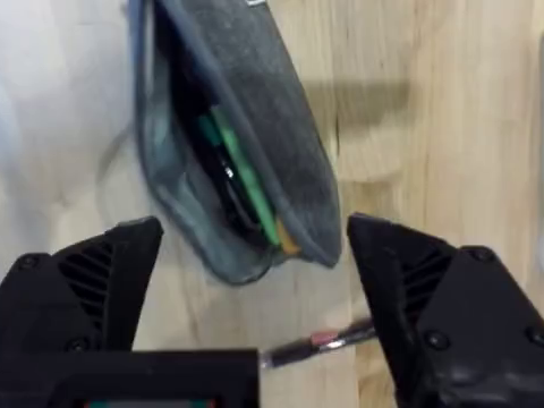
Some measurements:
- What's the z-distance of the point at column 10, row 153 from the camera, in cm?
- 29.2 centimetres.
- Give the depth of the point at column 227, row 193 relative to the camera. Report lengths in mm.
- 277 millimetres.
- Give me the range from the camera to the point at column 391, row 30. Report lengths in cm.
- 28.3 centimetres.
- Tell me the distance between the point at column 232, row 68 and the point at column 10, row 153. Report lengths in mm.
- 197 millimetres.
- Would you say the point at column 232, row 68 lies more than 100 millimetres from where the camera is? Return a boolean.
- True
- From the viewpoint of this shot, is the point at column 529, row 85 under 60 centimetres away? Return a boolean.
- True
